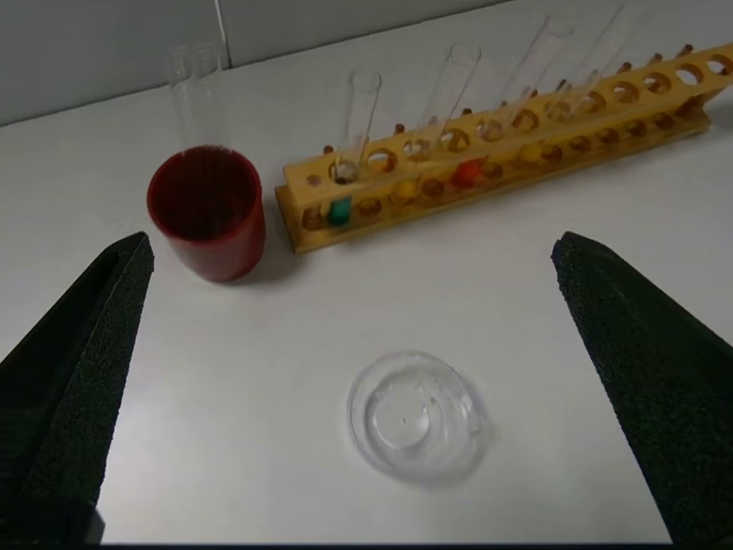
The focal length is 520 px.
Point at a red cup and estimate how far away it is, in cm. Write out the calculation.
Position in the image: (205, 185)
Edges: (198, 147), (213, 281)
Size in pixels = sqrt((213 - 198)**2 + (281 - 147)**2) = 135 px
Physical size ~ 10.6 cm
Depth = focal length * physical size / size in pixels = 520 * 10.6 / 135 = 40.8 cm
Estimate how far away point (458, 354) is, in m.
0.421
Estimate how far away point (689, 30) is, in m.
0.557
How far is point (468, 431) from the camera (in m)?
0.397
